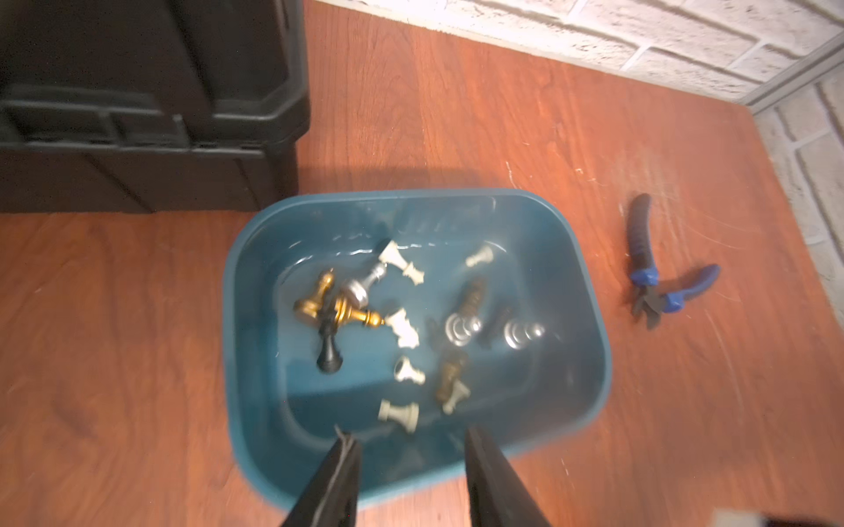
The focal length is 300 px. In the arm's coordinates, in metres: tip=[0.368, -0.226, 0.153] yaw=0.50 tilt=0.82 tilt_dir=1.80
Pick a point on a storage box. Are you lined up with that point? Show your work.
Storage box: at (228, 328)
Where the gripper would land if lowered vertically: (367, 397)
Gap right in the image ≈ -0.081 m
Gap up in the image ≈ 0.039 m
Image right, in the arm's axes = (cos(yaw), sin(yaw)) = (cos(0.50), sin(0.50)) = (0.878, 0.479)
Image up, in the arm's axes = (-sin(yaw), cos(yaw)) = (-0.479, 0.878)
Move = gap right × image right + gap up × image up = -0.081 × (0.878, 0.479) + 0.039 × (-0.479, 0.878) = (-0.090, -0.005) m
Goal = tip + move = (0.368, -0.226) + (-0.090, -0.005) = (0.278, -0.231) m
Distance to move = √((-0.090)² + (-0.005)²) = 0.090 m
Lined up (within 0.02 m)? 0.090 ≥ 0.02, so no
